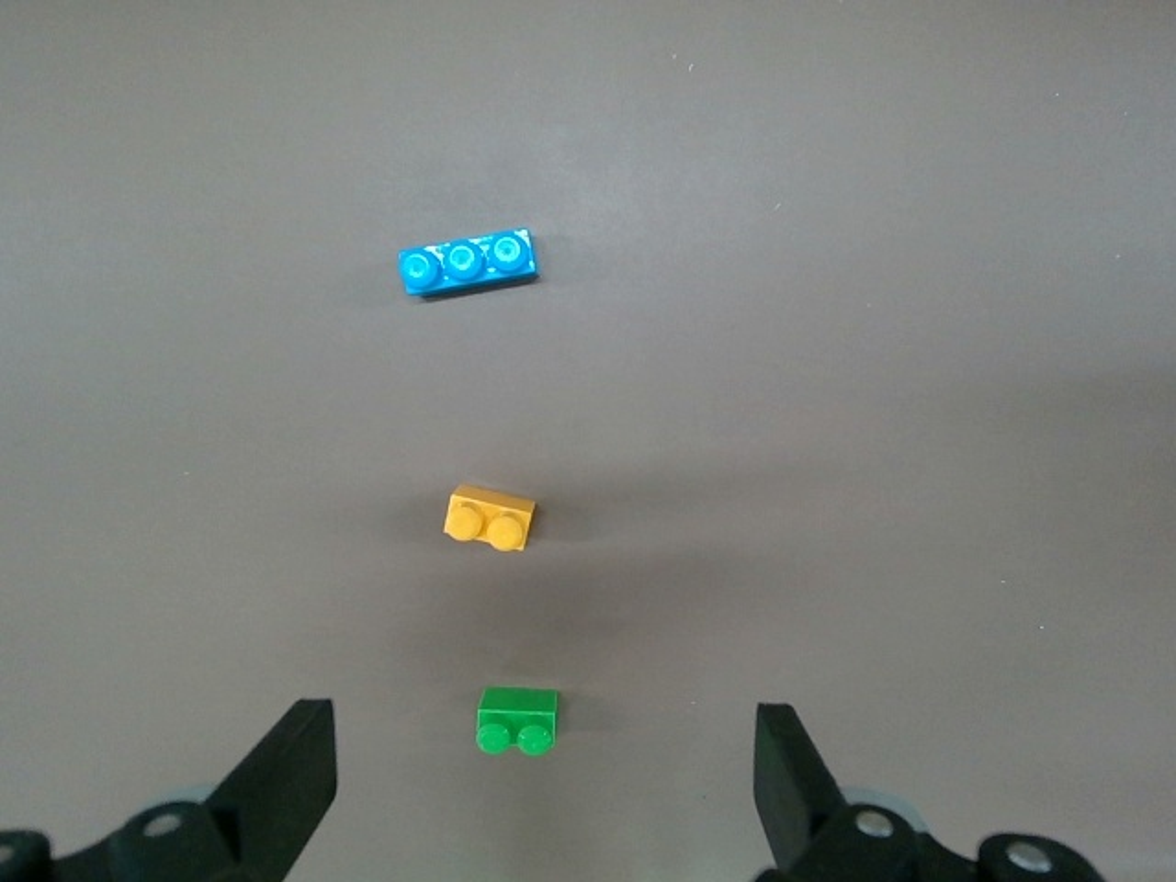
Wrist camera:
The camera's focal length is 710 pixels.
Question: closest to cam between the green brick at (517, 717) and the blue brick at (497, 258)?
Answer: The blue brick is the nearer one.

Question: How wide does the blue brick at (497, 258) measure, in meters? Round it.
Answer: Looks like 0.03 meters.

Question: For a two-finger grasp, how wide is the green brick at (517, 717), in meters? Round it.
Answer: Roughly 0.06 meters.

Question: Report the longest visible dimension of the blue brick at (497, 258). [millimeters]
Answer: That's around 93 millimeters.

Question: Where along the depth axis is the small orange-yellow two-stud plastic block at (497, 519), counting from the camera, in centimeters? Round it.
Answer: It's roughly 53 centimeters from the lens.

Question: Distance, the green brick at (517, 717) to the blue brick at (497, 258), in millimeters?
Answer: Estimated: 355 millimeters.

